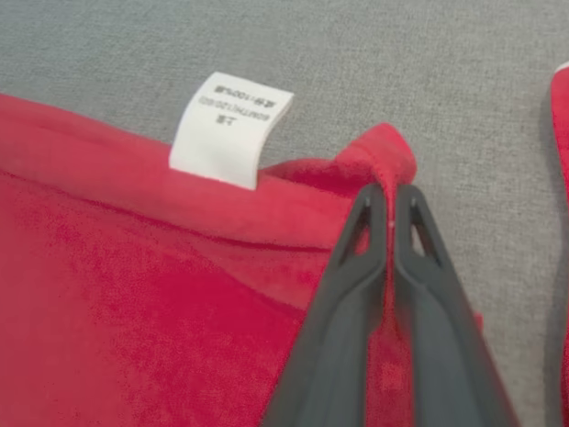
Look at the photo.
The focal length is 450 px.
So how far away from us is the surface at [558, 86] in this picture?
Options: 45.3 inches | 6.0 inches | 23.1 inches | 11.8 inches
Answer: 6.0 inches
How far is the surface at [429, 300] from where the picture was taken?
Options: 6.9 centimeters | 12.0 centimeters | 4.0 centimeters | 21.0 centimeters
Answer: 6.9 centimeters
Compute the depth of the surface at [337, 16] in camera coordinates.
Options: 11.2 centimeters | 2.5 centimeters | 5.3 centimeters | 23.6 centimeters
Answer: 23.6 centimeters
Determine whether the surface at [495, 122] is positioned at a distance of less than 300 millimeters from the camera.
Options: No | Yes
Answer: Yes
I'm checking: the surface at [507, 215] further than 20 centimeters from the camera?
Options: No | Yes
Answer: No
